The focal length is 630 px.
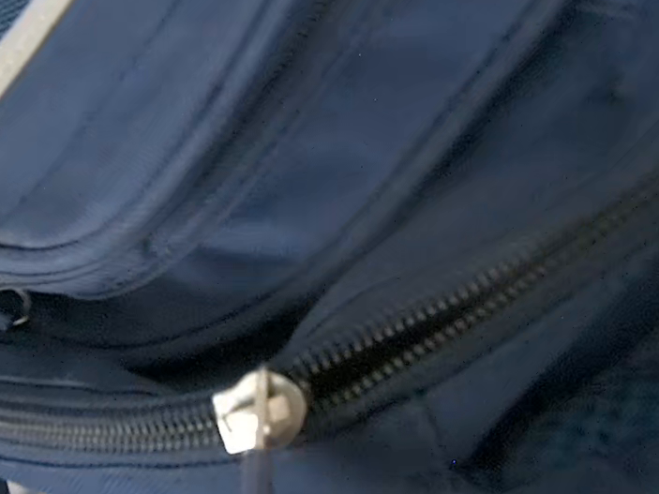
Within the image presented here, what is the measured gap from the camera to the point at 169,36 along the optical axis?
0.386 feet

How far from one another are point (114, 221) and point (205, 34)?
37mm

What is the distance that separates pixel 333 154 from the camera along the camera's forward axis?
119 millimetres

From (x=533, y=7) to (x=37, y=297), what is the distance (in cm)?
11.3

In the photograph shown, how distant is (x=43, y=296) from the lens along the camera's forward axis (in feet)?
0.439

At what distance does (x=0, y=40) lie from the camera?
0.423 feet

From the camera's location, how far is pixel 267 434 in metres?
0.102

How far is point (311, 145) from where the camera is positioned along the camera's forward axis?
11.9 centimetres

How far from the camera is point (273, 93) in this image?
0.116 metres

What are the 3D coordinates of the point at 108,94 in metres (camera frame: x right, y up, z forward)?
(-0.044, 0.028, 0.121)

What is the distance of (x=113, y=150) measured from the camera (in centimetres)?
11.9

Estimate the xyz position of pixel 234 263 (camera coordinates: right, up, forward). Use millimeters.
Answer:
(-19, -3, 122)

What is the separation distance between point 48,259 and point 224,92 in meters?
0.048

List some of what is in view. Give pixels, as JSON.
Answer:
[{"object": "silver slider", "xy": [260, 409]}]
